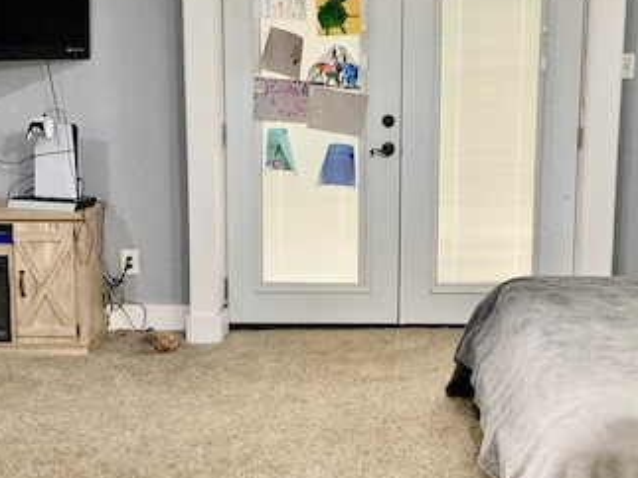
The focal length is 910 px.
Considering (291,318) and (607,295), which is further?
(291,318)

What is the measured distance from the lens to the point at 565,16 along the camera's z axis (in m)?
4.18

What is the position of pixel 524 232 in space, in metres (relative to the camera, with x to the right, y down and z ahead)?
(1.01, -0.03, 4.44)

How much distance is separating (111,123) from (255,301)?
3.65ft

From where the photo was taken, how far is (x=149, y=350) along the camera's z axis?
4351 millimetres

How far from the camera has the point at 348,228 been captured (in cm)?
449

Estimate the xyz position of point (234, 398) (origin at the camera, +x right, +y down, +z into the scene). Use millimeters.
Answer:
(-338, 640, 3780)

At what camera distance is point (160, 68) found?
4432mm

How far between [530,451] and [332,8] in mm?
2629

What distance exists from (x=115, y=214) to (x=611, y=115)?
8.03 feet

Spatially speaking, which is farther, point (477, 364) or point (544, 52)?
point (544, 52)

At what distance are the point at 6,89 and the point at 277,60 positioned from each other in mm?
1305

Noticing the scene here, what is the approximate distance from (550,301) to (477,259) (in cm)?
151

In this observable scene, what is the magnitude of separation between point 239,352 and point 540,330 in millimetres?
1917

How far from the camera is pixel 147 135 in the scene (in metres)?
4.51

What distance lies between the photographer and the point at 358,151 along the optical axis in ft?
14.4

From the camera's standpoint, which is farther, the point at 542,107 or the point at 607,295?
the point at 542,107

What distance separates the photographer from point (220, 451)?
130 inches

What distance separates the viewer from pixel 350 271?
4.54 meters

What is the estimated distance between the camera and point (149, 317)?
467cm

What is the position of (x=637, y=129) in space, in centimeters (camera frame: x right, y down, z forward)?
(154, -53, 429)
